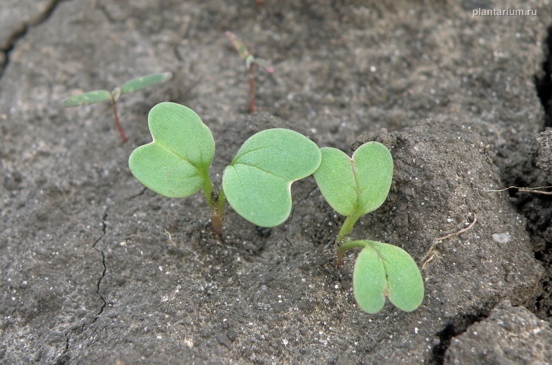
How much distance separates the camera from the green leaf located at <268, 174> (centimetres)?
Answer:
10.2 centimetres
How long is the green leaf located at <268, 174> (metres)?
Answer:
0.017 metres
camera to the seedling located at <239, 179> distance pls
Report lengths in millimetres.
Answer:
102 millimetres
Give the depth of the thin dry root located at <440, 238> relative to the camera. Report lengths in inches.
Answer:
4.4 inches
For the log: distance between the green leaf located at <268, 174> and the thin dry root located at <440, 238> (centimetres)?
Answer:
3.4 centimetres
